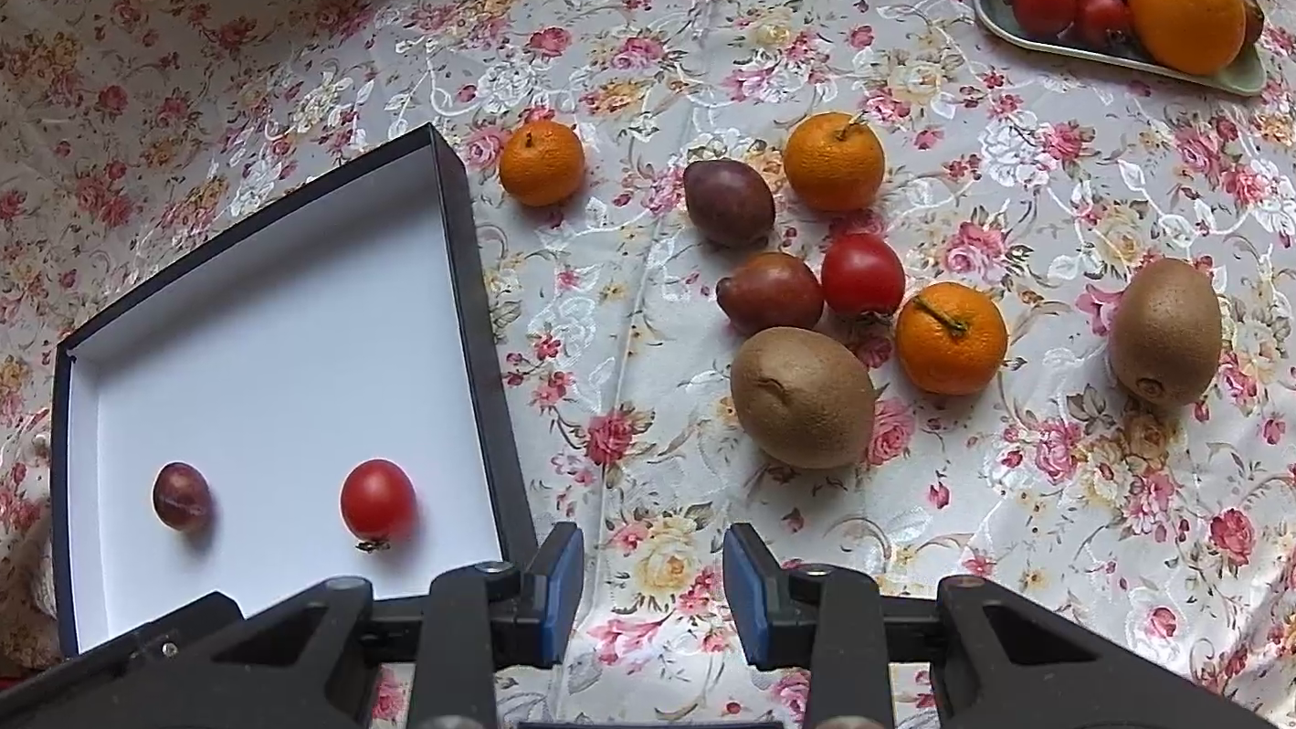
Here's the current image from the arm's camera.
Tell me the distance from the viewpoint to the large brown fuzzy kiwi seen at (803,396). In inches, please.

8.5 in

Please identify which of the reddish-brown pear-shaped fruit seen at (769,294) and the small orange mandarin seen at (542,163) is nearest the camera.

the reddish-brown pear-shaped fruit

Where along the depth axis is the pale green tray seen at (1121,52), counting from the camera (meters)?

0.272 m

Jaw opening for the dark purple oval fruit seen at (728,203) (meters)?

0.036 m

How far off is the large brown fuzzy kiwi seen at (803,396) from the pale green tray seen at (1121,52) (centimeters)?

27.5 cm

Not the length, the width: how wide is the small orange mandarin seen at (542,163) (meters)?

0.042 m

